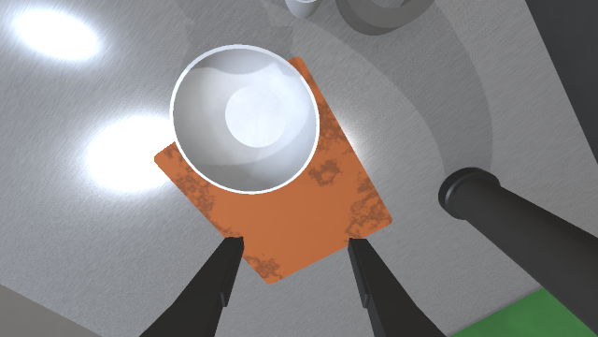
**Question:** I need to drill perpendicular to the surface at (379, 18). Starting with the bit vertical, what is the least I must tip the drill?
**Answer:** 0 degrees.

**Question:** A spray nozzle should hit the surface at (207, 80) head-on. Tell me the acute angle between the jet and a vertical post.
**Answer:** 62 degrees.

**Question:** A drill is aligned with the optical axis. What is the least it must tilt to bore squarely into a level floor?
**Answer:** 21 degrees.

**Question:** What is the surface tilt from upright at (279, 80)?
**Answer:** 41 degrees.

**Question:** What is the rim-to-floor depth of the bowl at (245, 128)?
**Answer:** 75 mm.

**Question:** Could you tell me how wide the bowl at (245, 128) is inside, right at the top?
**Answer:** 164 mm.

